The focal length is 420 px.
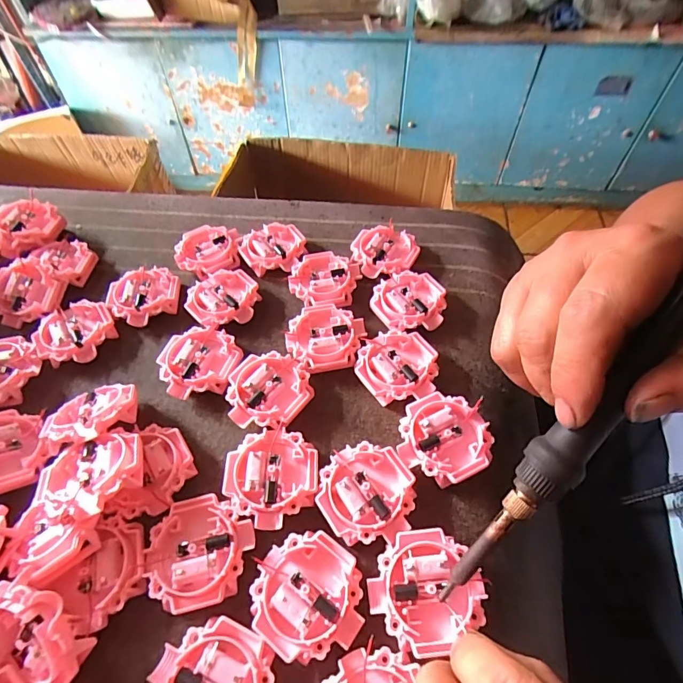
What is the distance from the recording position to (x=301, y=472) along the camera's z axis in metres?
0.245

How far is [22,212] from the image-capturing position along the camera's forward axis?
0.361 m

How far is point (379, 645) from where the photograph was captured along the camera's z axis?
0.193 metres

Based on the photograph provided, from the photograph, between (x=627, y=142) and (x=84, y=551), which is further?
(x=627, y=142)

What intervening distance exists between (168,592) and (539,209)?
150.7 cm

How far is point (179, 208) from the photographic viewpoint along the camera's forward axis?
0.401 m

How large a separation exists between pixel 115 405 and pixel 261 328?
4.34 inches

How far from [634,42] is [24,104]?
5.923 ft

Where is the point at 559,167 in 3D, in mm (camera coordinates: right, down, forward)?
(673, -539, 1295)

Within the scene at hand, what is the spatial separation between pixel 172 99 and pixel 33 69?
43.8 cm

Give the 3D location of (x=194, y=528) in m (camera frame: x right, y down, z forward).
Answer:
(-0.080, 0.102, 0.229)

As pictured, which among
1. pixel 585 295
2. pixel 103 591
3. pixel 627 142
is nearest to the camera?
pixel 585 295

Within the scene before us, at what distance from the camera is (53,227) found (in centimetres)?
36.3

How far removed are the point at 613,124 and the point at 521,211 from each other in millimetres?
324

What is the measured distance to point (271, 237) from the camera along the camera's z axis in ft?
1.152

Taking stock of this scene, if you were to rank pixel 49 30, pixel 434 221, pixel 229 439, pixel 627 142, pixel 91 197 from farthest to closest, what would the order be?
pixel 627 142 → pixel 49 30 → pixel 91 197 → pixel 434 221 → pixel 229 439

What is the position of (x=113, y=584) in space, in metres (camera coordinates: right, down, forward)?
(-0.114, 0.121, 0.209)

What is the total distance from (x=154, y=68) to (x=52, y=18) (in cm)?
25.5

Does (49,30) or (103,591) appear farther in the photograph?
(49,30)

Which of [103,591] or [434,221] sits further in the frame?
[434,221]

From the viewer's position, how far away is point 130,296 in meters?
0.318

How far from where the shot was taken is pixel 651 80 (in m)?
1.082

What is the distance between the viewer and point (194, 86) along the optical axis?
118.2cm
